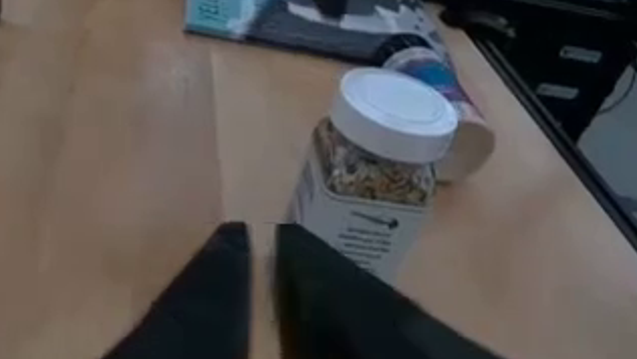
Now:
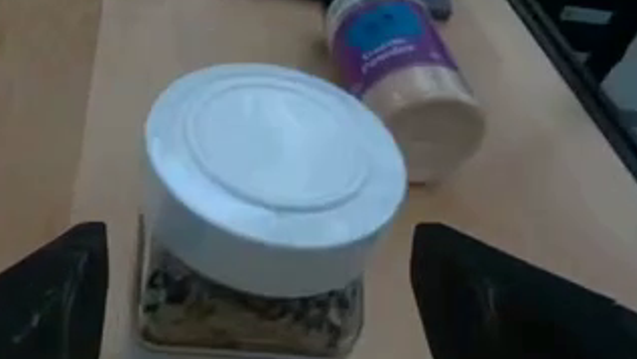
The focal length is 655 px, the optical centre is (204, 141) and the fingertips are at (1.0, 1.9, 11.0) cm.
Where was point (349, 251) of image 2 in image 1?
[435, 140]
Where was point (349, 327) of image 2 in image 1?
[428, 193]
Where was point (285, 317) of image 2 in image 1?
[401, 182]
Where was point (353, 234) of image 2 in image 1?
[436, 133]
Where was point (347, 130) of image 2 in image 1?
[430, 99]
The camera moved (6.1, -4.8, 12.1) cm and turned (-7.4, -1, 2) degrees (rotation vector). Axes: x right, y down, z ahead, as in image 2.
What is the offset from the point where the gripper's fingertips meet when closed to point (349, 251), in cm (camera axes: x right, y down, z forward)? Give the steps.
In image 1: (435, 140)
Lens distortion: small
Corrected for the turn = (435, 140) rotated by (7.4, 1, -2) degrees = (449, 46)
Parallax in y = 46 - 251 = -205 px
Pixels from centre = 46 - 141 = -95 px
Depth = (focal length · move down - pixels from centre · move ahead) / parallax = (655 · (-4.8) - (-95) · 12.1) / (-205) = (-3144 - (-1149.5)) / (-205) = -1994.5 / (-205) = 9.7 cm
Right of the camera = (x - centre x) · depth / focal length = (349 - 204) · 9.7 / 655 = 2.1 cm
Down from the camera = (y - centre y) · depth / focal length = (251 - 141) · 9.7 / 655 = 1.6 cm
Offset = (right, down, depth) - fingertips = (2.1, 1.6, 9.7) - (1.0, 1.9, 11.0) = (1.1, -0.3, -1.3) cm
Between the fingers? yes
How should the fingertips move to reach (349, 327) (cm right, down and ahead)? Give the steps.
In image 1: (428, 193)
Lens distortion: small
Corrected for the turn = (428, 193) rotated by (7.4, 1, -2) degrees = (441, 100)
Parallax in y = 100 - 327 = -227 px
Pixels from centre = 100 - 141 = -41 px
Depth = (focal length · move down - pixels from centre · move ahead) / parallax = (655 · (-4.8) - (-41) · 12.1) / (-227) = (-3144 - (-496.1)) / (-227) = -2647.9 / (-227) = 11.7 cm
Right of the camera = (x - centre x) · depth / focal length = (349 - 204) · 11.7 / 655 = 2.6 cm
Down from the camera = (y - centre y) · depth / focal length = (327 - 141) · 11.7 / 655 = 3.3 cm
Offset = (right, down, depth) - fingertips = (2.6, 3.3, 11.7) - (1.0, 1.9, 11.0) = (1.6, 1.4, 0.7) cm
Between the fingers? maybe
